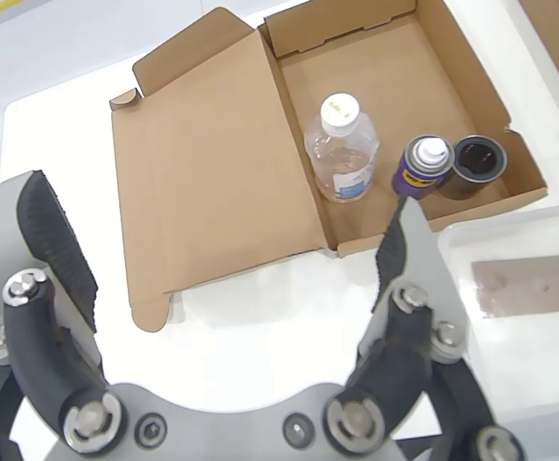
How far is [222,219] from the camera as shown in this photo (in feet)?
1.397

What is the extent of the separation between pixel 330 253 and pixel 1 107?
210.4cm

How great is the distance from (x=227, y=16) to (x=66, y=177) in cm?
35.7

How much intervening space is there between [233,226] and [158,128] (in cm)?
19.9

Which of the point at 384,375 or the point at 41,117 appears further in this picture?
the point at 41,117

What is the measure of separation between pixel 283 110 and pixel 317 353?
0.287 metres

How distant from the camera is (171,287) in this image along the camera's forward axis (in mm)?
437

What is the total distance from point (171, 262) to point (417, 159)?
308mm

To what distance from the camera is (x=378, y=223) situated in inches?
17.12

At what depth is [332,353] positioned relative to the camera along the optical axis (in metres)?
0.422

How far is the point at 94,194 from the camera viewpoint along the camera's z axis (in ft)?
1.665

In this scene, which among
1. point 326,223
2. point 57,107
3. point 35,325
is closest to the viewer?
point 35,325

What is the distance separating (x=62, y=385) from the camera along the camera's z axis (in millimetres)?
65

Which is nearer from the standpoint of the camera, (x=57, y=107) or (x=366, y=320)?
(x=366, y=320)

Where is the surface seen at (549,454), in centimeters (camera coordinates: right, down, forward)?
(26.4, 21.9, 37.2)

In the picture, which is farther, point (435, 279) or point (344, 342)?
point (344, 342)

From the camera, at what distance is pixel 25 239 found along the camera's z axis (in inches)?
3.17

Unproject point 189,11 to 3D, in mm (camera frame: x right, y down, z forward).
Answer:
(-431, -1065, 1539)

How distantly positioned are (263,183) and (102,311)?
29.2 cm

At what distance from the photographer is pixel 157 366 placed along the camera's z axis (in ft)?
1.479

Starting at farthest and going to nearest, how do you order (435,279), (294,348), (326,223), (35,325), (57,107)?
(57,107) > (294,348) > (326,223) > (435,279) > (35,325)

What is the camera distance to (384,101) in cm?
45.8

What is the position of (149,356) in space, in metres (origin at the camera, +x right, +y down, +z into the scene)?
(-0.169, 0.164, 0.454)
